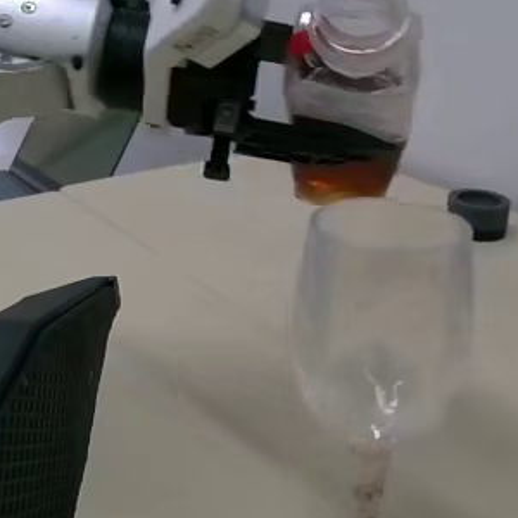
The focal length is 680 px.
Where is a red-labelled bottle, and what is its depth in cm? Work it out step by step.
Location: (354, 87)
Opposite edges: (284, 87), (416, 87)
Size in the image = 416 - 284 = 132 px
Real size ≈ 5.6 cm
Distance from the camera = focal length * real size / size in the image = 680 * 5.6 / 132 = 28.8 cm
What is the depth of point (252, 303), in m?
0.522
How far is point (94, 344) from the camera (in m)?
0.091
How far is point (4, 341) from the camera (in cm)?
7.4
